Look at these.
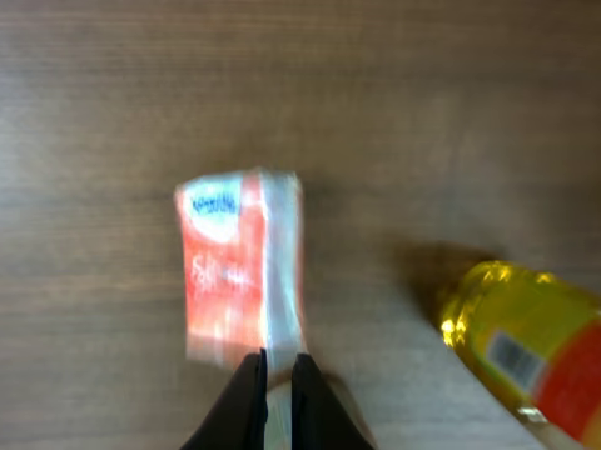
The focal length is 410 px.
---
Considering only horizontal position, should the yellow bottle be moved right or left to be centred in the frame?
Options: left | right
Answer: left
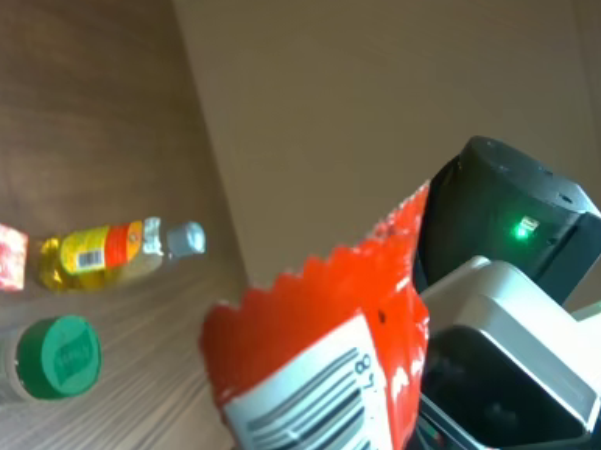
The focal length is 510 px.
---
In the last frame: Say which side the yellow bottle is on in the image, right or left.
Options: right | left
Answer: left
